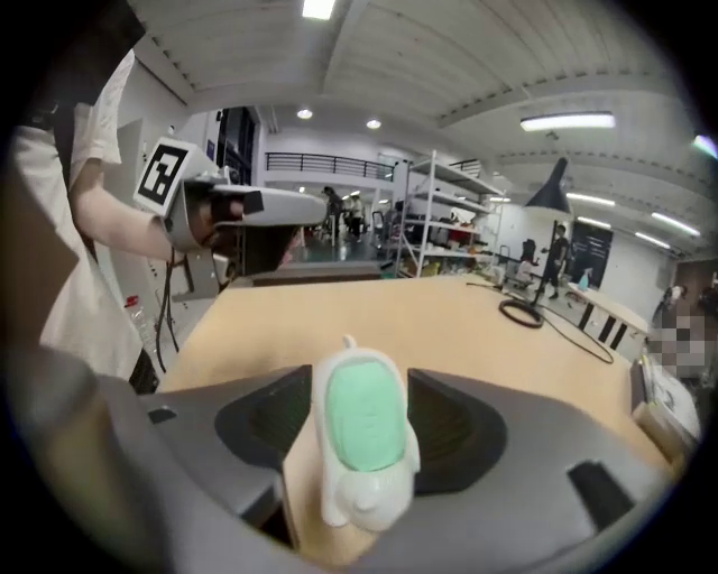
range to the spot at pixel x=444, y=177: 2.43 m
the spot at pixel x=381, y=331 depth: 0.33 m
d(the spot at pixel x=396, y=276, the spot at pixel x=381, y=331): 2.75 m
